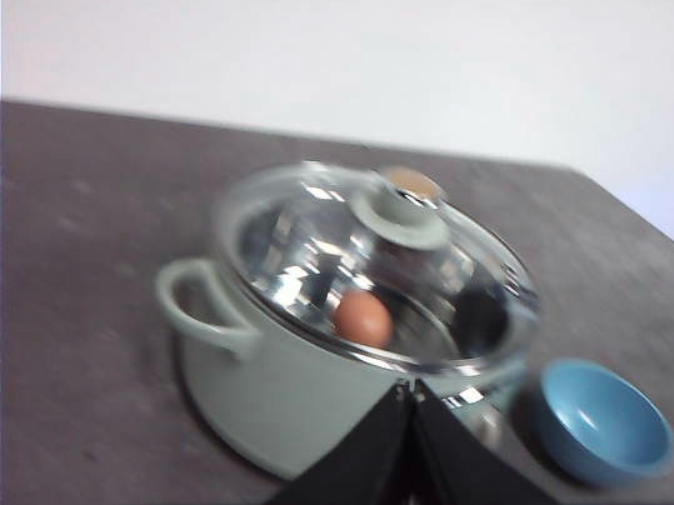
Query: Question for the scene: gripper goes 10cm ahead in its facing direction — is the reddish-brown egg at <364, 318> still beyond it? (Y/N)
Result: Y
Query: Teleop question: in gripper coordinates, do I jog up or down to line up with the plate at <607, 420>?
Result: For pointing at the plate at <607, 420>, the required vertical shift in the end effector's frame is down.
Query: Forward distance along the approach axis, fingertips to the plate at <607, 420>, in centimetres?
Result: 32.6cm forward.
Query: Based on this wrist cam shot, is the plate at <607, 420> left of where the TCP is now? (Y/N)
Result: N
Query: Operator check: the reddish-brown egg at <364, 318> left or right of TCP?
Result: Hmm, left.
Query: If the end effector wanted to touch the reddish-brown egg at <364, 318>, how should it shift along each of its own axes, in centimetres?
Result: Move the gripper 3.3cm left, 9.7cm down and 26.4cm forward.
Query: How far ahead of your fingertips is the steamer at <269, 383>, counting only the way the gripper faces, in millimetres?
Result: 175mm or so.
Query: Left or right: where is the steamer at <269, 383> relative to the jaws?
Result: For the steamer at <269, 383>, it's left.
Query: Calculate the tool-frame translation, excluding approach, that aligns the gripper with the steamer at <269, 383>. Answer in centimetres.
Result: The in-plane displacement from the gripper axis to the steamer at <269, 383> amounts to 8.1cm left and 9.9cm down.
